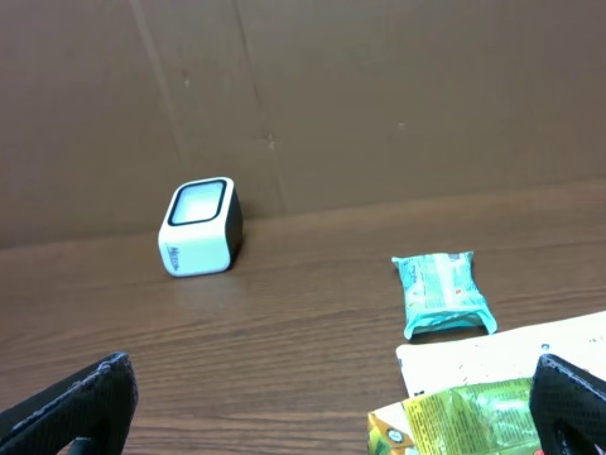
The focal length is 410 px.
The spot at pixel (458, 367) has a depth from the camera of two hundred seventy-nine millimetres.
The z-distance from the camera to the spot at pixel (83, 181) is seven hundred ten millimetres.
The spot at pixel (107, 364) lies at roughly eighty-nine millimetres from the camera.
